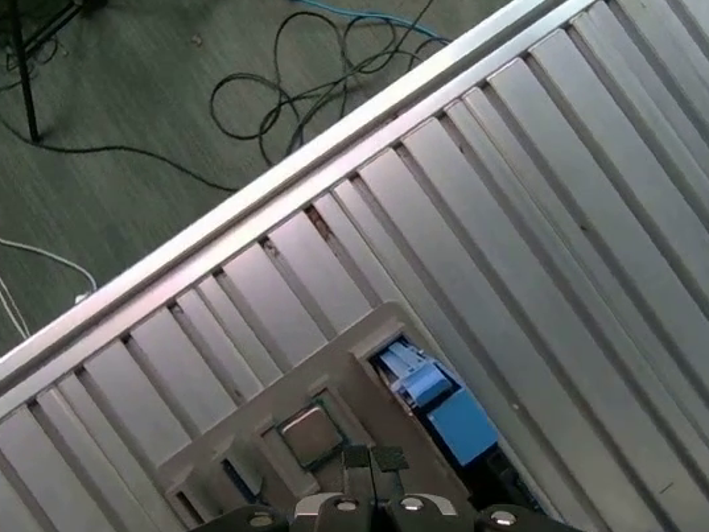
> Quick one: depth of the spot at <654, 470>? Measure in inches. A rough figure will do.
15
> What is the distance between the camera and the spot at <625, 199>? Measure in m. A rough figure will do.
0.40
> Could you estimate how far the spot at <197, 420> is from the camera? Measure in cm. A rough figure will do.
37
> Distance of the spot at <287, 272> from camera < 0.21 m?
No.
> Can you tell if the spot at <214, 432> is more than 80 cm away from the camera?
No.
